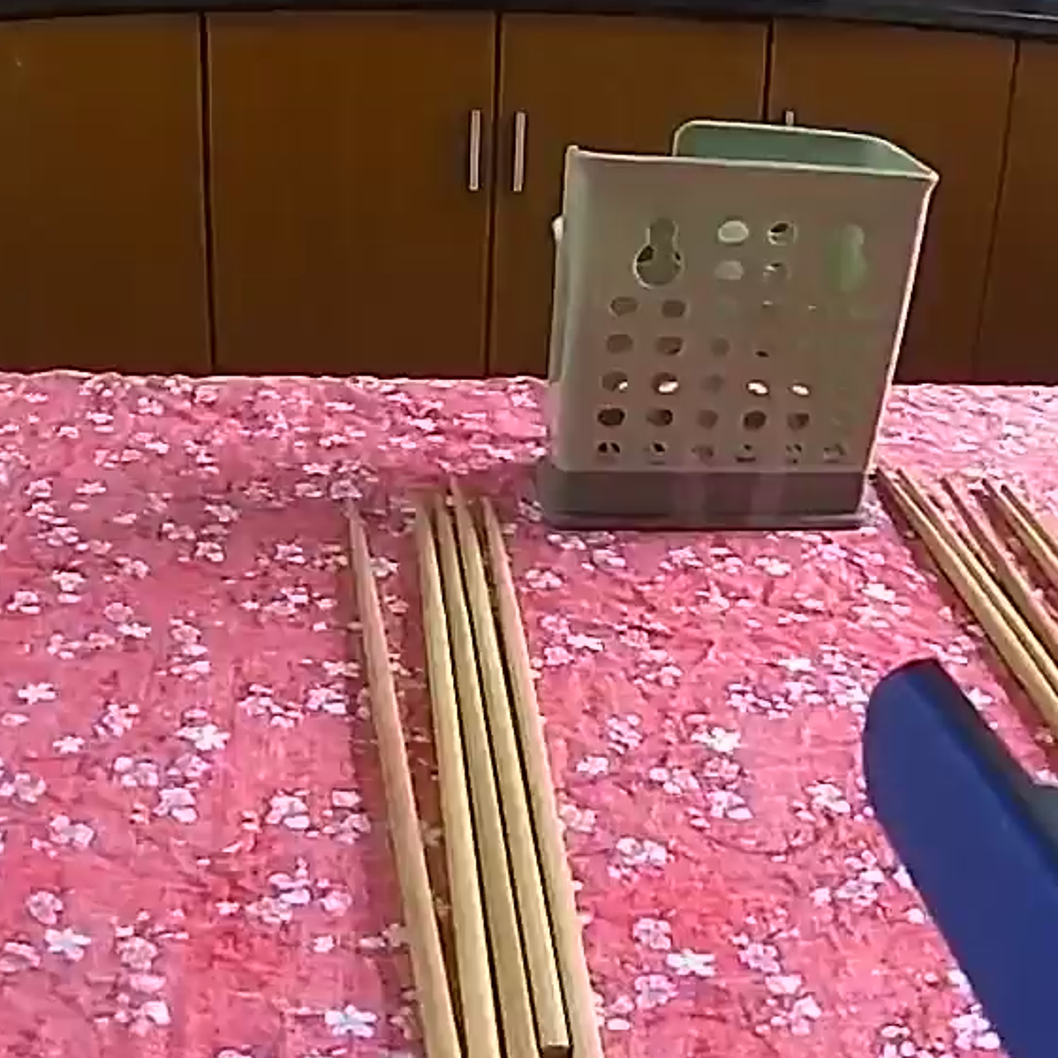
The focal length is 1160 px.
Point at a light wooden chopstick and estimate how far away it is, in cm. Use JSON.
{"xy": [376, 656], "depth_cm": 34.5}
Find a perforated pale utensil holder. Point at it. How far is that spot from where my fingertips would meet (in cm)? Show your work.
Where the fingertips would meet: pixel (386, 661), depth ≈ 13.1 cm
Perforated pale utensil holder: pixel (733, 280), depth ≈ 38.8 cm
Forward = object depth − fingertip depth = 38.8 − 13.1 = 25.7 cm
Right of the fingertips ≈ 11.9 cm
Down from the fingertips ≈ -6.2 cm
Distance = √(forward² + right² + down²) = √(25.7² + 11.9² + (-6.2)²) = 29.0 cm
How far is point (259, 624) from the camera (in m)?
0.368
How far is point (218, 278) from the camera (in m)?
1.541
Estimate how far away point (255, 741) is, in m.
0.313
